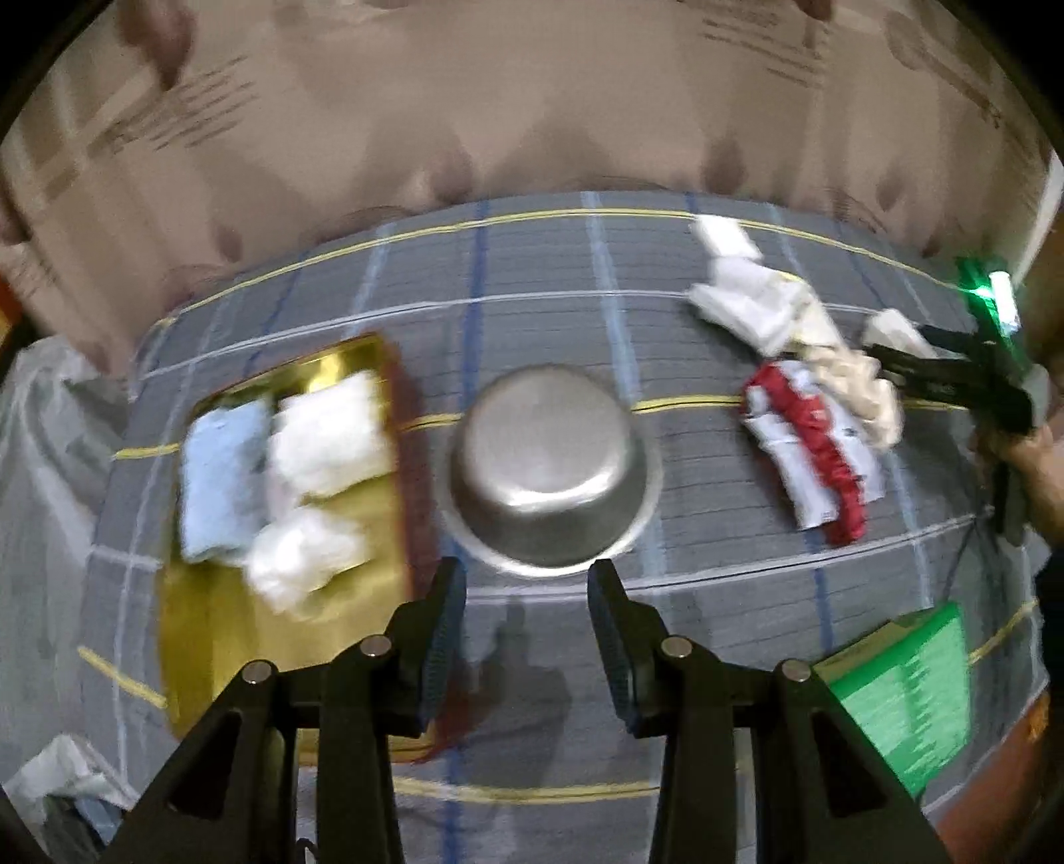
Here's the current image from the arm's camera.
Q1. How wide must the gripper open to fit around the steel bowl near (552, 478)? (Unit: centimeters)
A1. Approximately 11.2 cm

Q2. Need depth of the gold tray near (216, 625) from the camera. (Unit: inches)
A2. Approximately 7.8 in

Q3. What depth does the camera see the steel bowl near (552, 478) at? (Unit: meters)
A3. Approximately 0.189 m

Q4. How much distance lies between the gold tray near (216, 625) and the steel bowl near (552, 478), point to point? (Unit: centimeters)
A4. Approximately 24.3 cm

